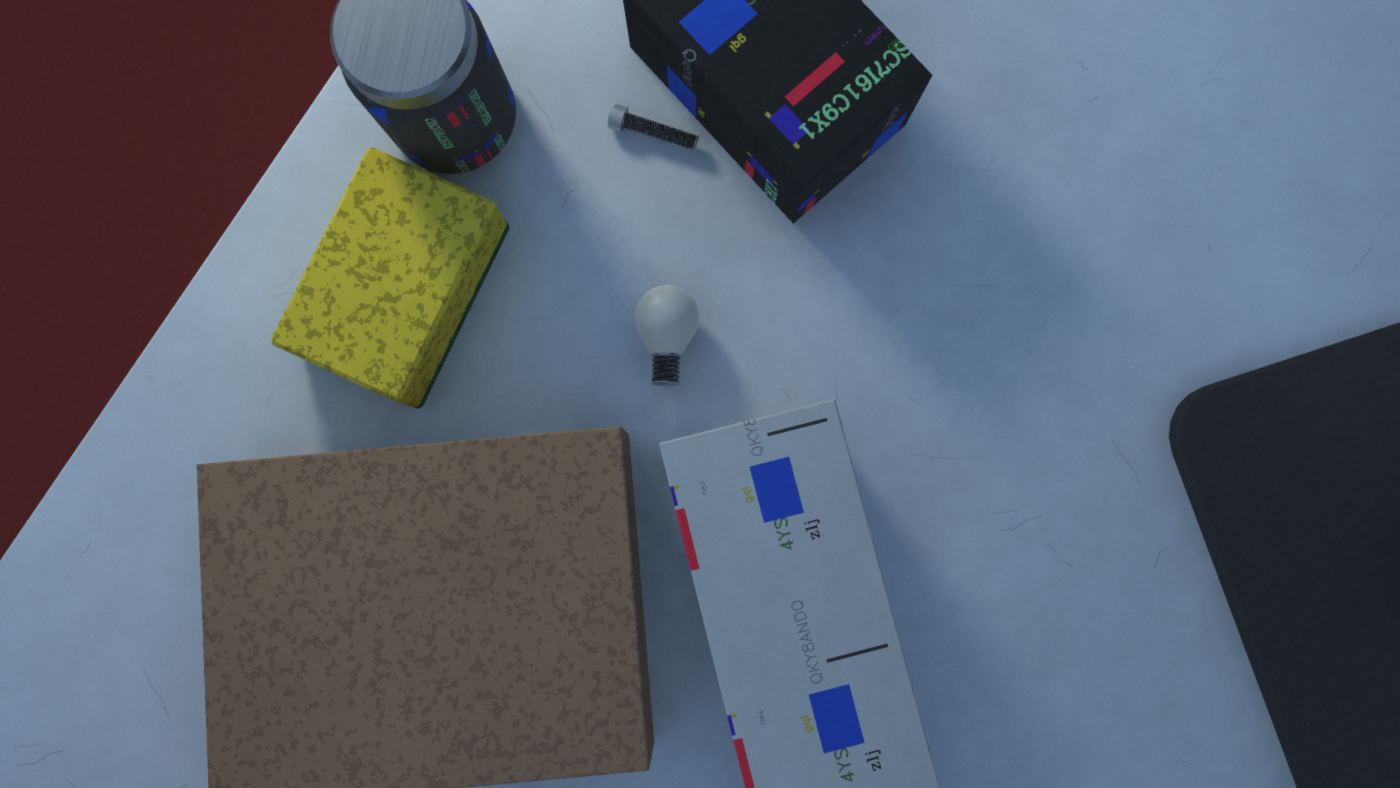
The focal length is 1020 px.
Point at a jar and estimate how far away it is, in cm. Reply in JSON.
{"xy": [426, 78], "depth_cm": 41.0}
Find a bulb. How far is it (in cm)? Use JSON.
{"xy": [666, 329], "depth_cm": 46.7}
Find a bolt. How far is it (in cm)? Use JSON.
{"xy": [649, 127], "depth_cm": 49.7}
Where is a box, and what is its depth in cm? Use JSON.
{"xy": [424, 615], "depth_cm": 43.1}
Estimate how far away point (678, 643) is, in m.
0.479
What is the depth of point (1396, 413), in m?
0.480
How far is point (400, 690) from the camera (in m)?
0.427
